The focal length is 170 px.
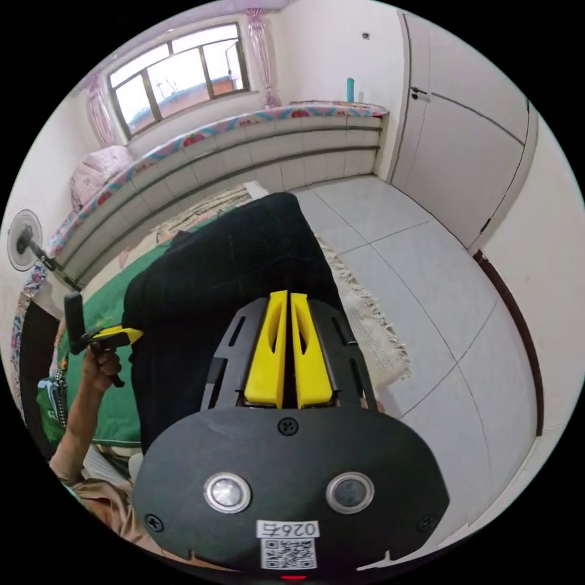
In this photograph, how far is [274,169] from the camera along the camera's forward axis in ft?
4.297

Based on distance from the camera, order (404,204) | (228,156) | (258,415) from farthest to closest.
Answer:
(404,204), (228,156), (258,415)

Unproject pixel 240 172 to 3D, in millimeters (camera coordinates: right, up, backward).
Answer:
(-472, 1059, -1212)

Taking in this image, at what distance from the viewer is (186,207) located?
1231mm

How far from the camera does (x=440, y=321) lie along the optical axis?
909 millimetres

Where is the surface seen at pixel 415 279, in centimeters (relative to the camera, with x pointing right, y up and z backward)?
(87.7, 12.0, -106.6)

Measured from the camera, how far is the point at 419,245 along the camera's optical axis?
1209mm

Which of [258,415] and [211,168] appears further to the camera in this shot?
[211,168]

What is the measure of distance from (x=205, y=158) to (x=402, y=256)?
1738mm

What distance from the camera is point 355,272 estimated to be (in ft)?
3.689

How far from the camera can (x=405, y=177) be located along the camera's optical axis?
1.360 metres

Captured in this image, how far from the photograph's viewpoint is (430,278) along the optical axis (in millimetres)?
1059

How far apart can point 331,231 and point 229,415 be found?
1417mm

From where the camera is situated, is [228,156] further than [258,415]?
Yes

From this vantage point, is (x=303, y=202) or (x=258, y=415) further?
(x=303, y=202)

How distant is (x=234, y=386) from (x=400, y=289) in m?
1.233

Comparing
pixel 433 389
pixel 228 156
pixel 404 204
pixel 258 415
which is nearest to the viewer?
pixel 258 415

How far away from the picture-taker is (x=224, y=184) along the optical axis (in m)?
1.235

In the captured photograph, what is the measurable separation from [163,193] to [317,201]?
140.9 centimetres

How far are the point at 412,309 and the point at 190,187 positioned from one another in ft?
6.364

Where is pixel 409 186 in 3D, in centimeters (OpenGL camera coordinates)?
(125.5, 120.3, -140.5)

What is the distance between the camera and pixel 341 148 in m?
1.337

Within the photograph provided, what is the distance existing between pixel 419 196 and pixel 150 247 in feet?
7.718
